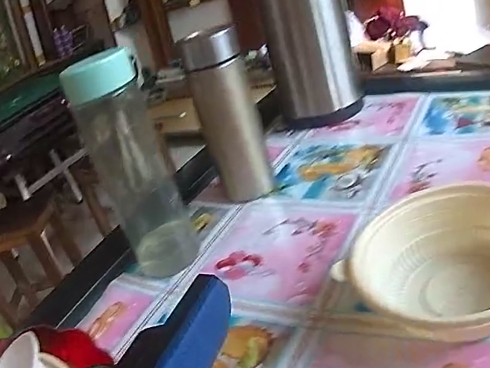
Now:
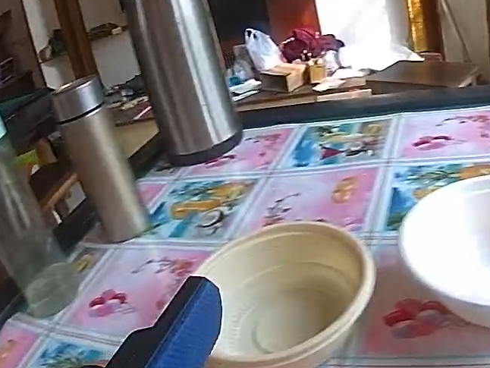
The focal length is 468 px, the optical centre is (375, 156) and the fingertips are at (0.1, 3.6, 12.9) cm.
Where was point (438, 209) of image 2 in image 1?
out of view
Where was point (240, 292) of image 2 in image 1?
[405, 253]
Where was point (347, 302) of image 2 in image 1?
out of view
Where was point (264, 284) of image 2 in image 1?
[430, 246]
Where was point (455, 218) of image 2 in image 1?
out of view
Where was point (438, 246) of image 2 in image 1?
out of view
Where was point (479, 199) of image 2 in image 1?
out of view
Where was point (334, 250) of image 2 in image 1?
out of view
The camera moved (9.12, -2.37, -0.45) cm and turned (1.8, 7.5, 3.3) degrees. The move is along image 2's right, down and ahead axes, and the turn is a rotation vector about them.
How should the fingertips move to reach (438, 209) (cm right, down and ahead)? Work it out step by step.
Match in image 1: out of view, so can't triangulate
Estimated depth ≈ 36.1 cm
Right of the camera ≈ 5.0 cm
Down from the camera ≈ 4.2 cm
From the fingertips = (right, down, depth) - fingertips = (5.0, 4.2, 36.1) - (0.1, 3.6, 12.9) = (4.9, 0.6, 23.2) cm
Is that point where the fingertips would close? no
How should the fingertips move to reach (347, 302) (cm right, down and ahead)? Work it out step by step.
Match in image 1: out of view, so can't triangulate
Estimated depth ≈ 34.4 cm
Right of the camera ≈ -2.1 cm
Down from the camera ≈ 11.1 cm
From the fingertips = (right, down, depth) - fingertips = (-2.1, 11.1, 34.4) - (0.1, 3.6, 12.9) = (-2.2, 7.5, 21.5) cm
Is that point where the fingertips would close? no
